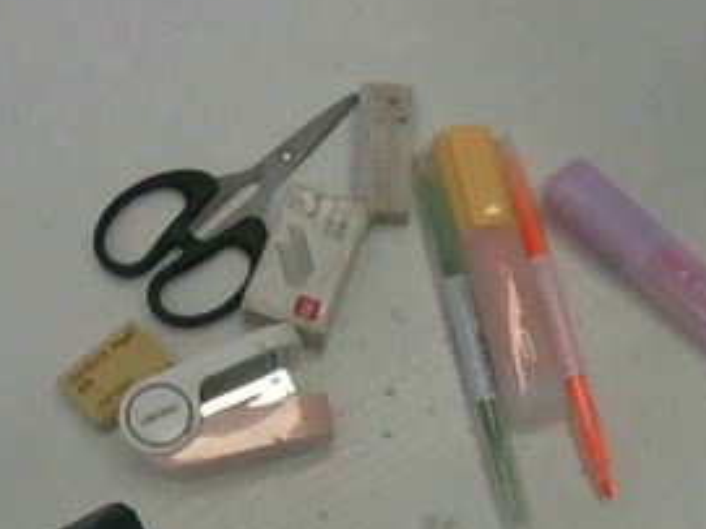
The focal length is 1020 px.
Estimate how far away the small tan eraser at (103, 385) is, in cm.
33.0
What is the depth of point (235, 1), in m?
0.398
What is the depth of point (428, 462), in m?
0.361
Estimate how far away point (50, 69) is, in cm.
37.7
